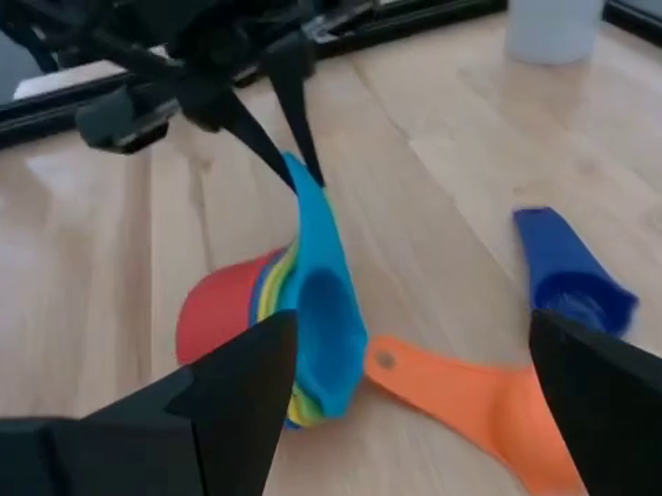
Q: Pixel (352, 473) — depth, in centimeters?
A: 22.2 cm
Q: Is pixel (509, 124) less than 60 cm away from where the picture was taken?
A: yes
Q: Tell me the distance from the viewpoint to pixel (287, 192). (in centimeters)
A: 38.4 cm
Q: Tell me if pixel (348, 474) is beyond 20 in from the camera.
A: no
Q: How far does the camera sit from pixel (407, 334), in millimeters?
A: 269 mm
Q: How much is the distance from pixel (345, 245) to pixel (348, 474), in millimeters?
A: 157 mm
